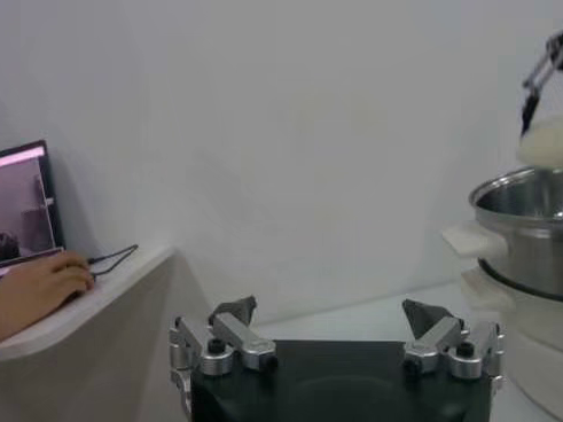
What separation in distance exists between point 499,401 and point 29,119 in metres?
0.902

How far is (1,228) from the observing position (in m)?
0.771

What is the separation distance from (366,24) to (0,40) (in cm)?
67.1

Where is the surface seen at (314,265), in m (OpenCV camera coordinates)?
(0.066, 0.106, 0.733)

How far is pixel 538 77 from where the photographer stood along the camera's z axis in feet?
1.244

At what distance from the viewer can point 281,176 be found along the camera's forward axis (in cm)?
70.9

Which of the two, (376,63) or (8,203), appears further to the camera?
(8,203)

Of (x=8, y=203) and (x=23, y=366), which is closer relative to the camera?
(x=8, y=203)

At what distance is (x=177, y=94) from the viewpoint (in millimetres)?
710

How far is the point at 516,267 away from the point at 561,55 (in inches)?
8.90

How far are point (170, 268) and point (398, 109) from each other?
537mm

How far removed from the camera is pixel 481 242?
1.150 feet

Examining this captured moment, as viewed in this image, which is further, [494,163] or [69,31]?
[69,31]

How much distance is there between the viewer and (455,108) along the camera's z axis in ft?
2.095

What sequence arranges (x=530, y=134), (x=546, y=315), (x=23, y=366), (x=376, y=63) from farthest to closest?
(x=23, y=366) → (x=376, y=63) → (x=530, y=134) → (x=546, y=315)

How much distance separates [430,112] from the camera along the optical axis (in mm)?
647

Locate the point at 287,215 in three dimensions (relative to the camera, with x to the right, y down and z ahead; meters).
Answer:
(0.013, 0.008, 0.722)

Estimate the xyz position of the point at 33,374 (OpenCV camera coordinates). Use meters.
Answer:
(-0.551, 0.365, 0.888)

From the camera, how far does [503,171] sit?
648 mm

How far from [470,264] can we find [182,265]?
0.562 meters

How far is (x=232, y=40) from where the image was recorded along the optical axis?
67.7 cm

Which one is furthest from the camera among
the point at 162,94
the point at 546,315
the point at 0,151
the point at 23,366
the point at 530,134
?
the point at 23,366

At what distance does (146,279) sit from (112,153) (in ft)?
0.842
